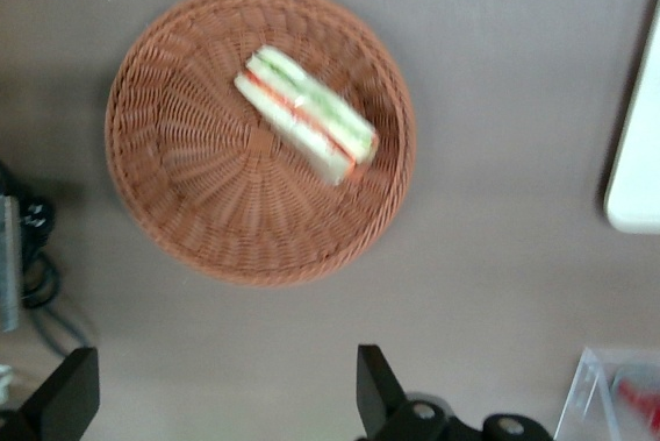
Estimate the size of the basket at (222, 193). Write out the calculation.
Real span ≈ 28.8 cm
Edges: (126, 59), (397, 209)
Apparent span = sqrt((397 - 126)^2 + (209 - 59)^2) = 310 px
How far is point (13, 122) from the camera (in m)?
0.475
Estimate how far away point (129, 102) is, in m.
0.422
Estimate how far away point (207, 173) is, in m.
0.472
